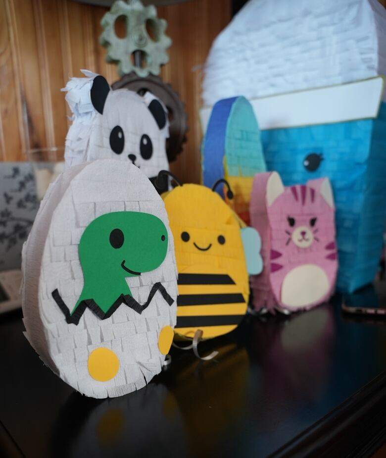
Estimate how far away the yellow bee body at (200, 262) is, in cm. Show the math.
Opposite edges: (194, 183), (209, 339)
Physical size ≈ 21.4 cm
Apparent size = √((209 - 194)² + (339 - 183)²) = 157 px
Focal length ≈ 390 px
Distance = focal length × physical size / apparent size = 390 × 21.4 / 157 = 53.2 cm
